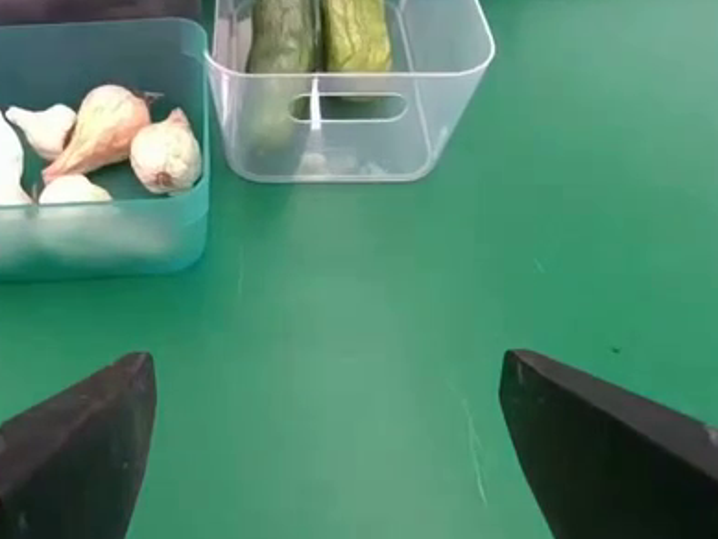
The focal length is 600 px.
Query: In terms of distance from the camera, does the cucumbers near 279,23 exceed the surface at 266,534?
Result: yes
Query: Okay, the surface at 255,91 versus the surface at 634,213: which one's closer to the camera?
Result: the surface at 255,91
Query: Could you tell me how far apart the cucumbers near 279,23 and the surface at 597,91 really are? Roughly is fine.
Result: around 0.22 m
Query: whats closer to the camera the surface at 8,272 or the surface at 597,91
Result: the surface at 8,272
Query: the camera and the surface at 395,192 less than 0.2 m apart?
Result: no
Query: Depth reading at the surface at 168,159? Roughly is fine.
Result: around 0.31 m
Query: How far off is the surface at 8,272 from the surface at 168,159? Roughly is fine.
Result: around 0.10 m
